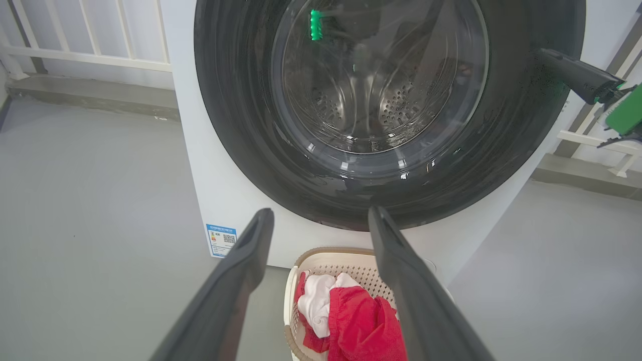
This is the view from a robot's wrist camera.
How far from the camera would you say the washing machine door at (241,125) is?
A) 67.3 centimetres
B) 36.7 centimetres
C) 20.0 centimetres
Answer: B) 36.7 centimetres
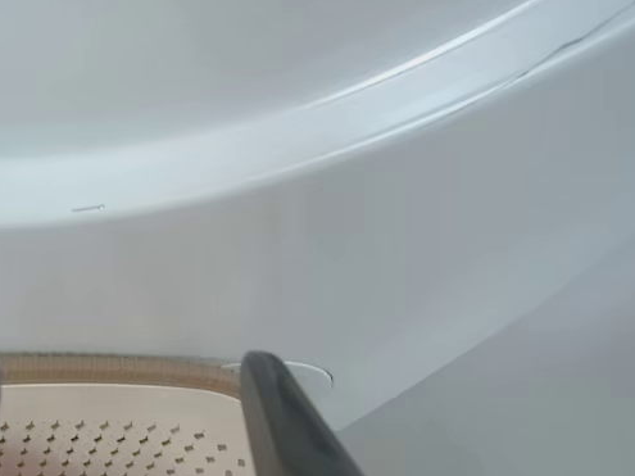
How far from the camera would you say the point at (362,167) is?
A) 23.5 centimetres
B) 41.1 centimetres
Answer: A) 23.5 centimetres
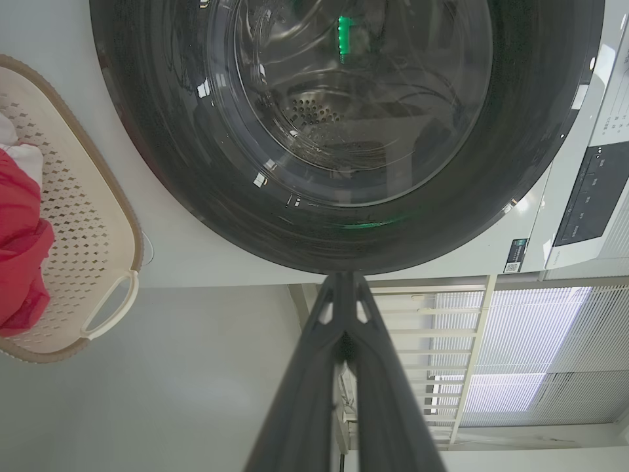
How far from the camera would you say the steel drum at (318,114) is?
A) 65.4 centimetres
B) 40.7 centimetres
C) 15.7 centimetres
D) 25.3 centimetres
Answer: B) 40.7 centimetres
